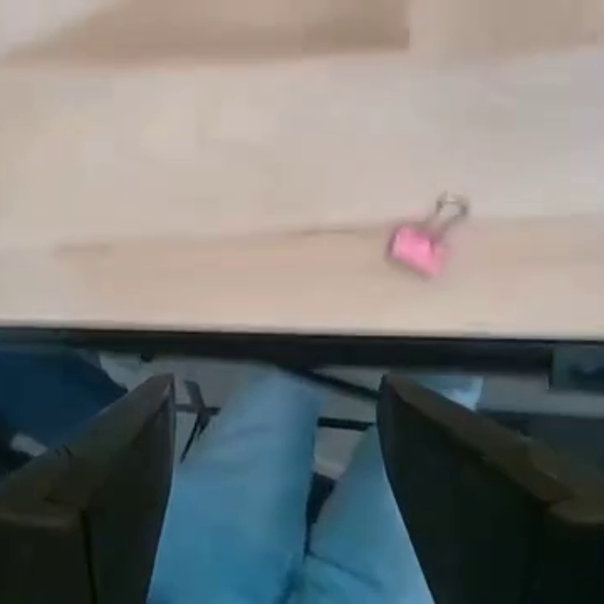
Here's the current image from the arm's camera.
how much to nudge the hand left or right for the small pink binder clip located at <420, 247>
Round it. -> Roughly 0.05m to the right.
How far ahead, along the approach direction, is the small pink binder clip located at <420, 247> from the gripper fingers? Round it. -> About 0.07m along the axis.
